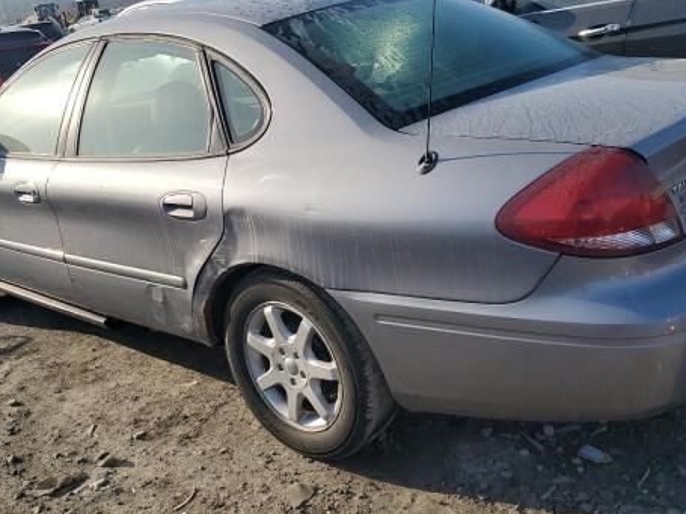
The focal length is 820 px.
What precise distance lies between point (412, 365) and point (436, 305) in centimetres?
24

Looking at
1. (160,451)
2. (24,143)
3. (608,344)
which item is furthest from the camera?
(24,143)

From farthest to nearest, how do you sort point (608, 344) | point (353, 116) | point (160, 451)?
1. point (160, 451)
2. point (353, 116)
3. point (608, 344)

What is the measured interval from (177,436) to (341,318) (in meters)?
1.06

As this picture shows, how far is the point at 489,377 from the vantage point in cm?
240

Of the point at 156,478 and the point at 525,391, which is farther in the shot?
the point at 156,478

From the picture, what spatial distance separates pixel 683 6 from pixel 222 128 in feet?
11.0

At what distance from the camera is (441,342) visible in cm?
243

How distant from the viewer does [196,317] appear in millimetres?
3189

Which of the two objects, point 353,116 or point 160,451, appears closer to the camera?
point 353,116

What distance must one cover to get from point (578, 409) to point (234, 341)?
1298 millimetres

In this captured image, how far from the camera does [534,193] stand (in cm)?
222

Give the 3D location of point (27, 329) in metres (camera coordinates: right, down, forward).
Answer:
(-1.79, 0.41, 4.66)

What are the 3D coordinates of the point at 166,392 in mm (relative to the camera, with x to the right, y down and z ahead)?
(-787, 606, 3666)

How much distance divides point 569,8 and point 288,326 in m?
3.72

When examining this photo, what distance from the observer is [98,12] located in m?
26.9

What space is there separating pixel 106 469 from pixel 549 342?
1817mm

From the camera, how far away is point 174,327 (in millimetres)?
3342

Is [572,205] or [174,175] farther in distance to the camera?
[174,175]

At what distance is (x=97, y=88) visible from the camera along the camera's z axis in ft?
11.9

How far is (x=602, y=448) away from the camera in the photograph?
2824mm

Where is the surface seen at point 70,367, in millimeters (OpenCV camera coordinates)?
(-1361, 549, 4094)

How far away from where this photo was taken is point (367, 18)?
3.22m
